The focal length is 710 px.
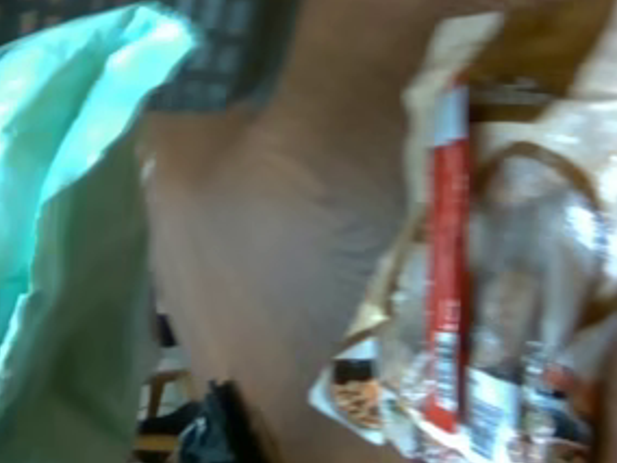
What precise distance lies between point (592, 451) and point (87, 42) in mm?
281

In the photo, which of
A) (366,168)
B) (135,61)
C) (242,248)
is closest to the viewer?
(135,61)

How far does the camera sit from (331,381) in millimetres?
389

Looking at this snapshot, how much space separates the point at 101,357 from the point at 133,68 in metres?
0.038

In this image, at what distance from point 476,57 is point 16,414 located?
324 millimetres

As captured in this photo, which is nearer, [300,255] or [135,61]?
[135,61]

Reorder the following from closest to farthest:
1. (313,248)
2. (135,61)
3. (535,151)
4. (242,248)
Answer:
1. (135,61)
2. (535,151)
3. (313,248)
4. (242,248)

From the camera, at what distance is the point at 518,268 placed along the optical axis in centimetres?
31.0

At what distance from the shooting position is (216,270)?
67.0cm

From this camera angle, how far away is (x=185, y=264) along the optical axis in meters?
0.751

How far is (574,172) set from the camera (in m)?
0.296

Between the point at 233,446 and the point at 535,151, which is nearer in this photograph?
the point at 535,151

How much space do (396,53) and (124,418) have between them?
383mm

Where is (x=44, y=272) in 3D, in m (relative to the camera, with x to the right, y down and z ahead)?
(-0.028, 0.004, 0.073)

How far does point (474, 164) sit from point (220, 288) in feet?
1.209

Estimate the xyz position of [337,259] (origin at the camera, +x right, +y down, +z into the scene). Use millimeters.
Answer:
(17, 19, 479)

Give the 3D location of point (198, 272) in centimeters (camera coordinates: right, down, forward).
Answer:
(-11.2, 4.2, 71.3)

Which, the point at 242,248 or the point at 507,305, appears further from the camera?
the point at 242,248

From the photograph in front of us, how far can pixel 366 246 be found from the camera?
449 millimetres

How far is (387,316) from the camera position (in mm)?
389

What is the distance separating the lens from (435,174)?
13.27 inches

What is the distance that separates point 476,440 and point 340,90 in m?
0.269

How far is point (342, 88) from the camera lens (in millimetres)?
498
